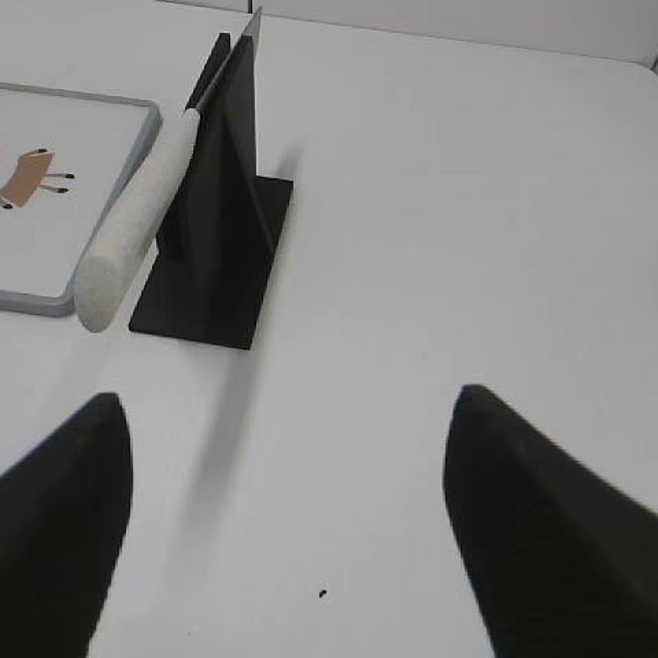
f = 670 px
Please work out how wide the handle is. [cm] A rough figure will do. Digits only. Answer: 2
